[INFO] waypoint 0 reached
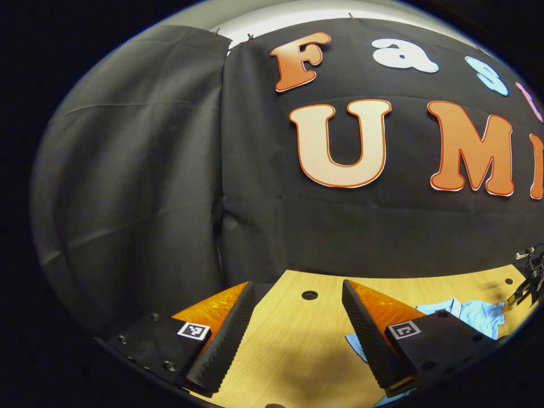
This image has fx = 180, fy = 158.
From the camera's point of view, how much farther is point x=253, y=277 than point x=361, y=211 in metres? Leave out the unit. 0.202
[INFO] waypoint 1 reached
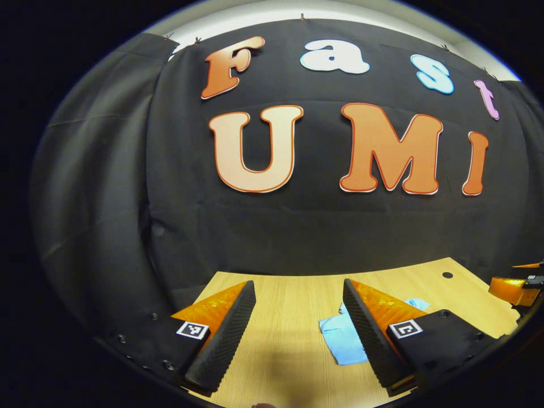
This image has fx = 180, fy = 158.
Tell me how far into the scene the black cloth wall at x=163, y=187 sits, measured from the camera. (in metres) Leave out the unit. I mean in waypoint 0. 0.509
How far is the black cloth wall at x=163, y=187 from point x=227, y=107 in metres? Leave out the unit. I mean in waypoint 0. 0.421
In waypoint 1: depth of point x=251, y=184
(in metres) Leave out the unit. 0.552
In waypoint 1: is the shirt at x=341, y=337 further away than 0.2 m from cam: Yes.
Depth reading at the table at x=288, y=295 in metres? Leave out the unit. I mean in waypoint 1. 0.541
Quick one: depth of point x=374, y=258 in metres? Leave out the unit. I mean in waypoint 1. 0.523
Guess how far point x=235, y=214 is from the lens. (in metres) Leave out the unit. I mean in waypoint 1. 0.596
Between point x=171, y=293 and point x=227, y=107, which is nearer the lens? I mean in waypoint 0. point x=171, y=293
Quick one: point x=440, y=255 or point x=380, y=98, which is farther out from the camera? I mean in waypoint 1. point x=440, y=255
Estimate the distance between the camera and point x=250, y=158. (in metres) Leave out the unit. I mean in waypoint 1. 0.536
